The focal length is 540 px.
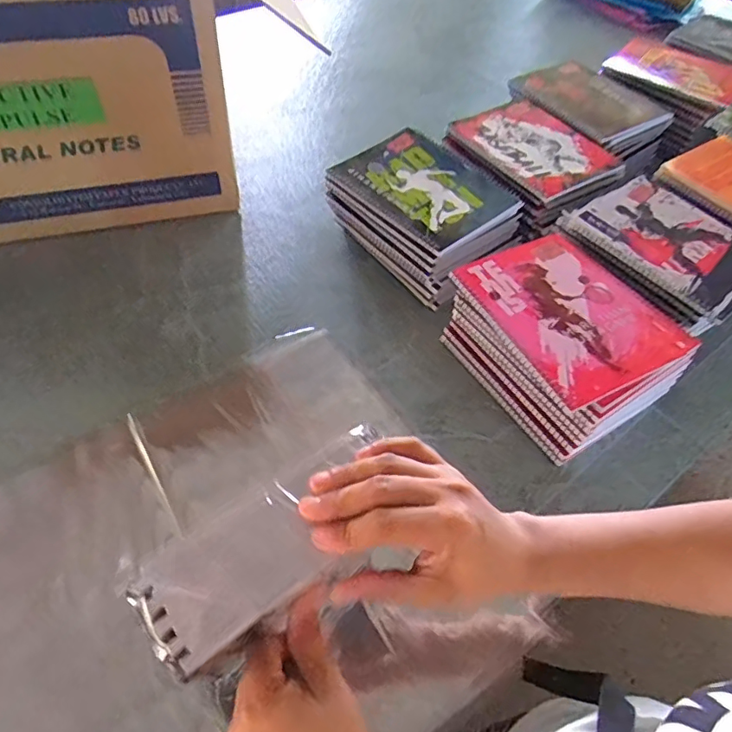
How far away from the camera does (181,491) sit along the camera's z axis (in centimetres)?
52.0

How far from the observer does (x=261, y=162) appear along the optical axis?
857mm

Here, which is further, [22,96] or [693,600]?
[22,96]

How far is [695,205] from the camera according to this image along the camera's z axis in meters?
0.684

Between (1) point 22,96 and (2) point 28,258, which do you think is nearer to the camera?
(1) point 22,96

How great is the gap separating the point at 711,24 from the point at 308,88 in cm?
85.7

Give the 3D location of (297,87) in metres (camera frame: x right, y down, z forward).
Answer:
(-0.129, -0.522, 1.016)

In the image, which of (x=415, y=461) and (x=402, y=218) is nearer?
(x=415, y=461)

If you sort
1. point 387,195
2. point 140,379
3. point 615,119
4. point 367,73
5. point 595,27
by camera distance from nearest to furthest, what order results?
point 140,379, point 387,195, point 615,119, point 367,73, point 595,27

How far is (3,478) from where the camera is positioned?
523mm

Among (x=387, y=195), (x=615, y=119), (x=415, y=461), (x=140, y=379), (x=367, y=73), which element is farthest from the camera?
(x=367, y=73)

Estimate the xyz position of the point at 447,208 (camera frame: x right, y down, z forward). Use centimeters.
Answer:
(9.6, -18.6, 63.7)

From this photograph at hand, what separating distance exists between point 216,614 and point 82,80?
1.947ft

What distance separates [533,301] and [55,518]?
20.34 inches

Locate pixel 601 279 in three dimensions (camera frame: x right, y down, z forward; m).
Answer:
(0.253, -0.093, 0.582)

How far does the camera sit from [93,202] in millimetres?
705

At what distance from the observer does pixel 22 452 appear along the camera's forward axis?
53.7 centimetres

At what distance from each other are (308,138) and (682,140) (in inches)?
23.07

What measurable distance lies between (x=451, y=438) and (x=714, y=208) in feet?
1.511

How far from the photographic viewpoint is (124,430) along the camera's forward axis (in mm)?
555

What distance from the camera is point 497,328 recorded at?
1.744 ft

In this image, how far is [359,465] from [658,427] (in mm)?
437

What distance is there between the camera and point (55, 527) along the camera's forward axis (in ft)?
1.691
